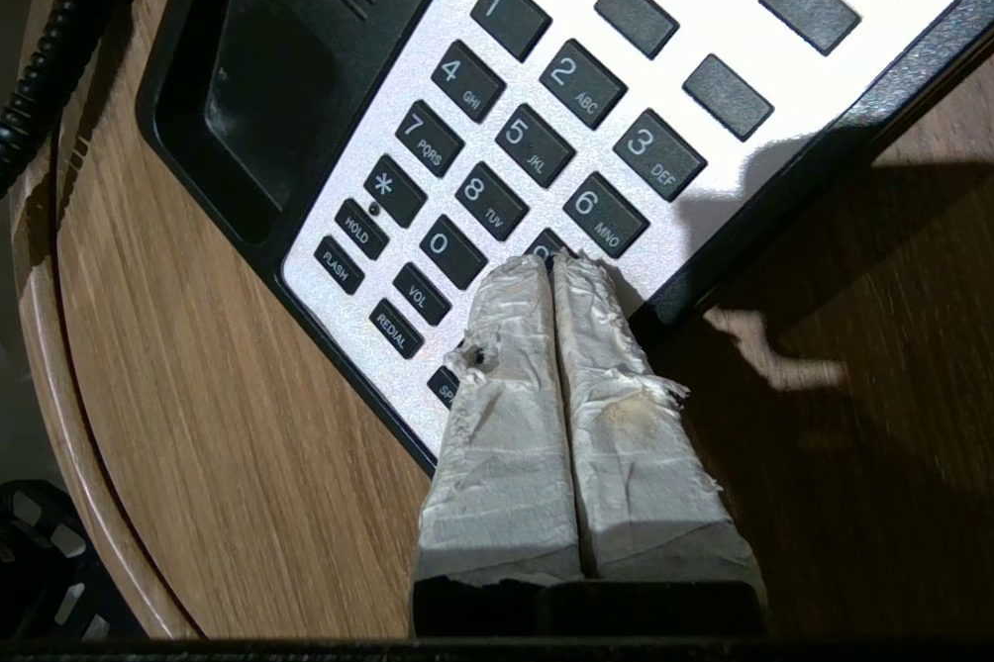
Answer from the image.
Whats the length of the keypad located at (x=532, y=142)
1.4 centimetres.
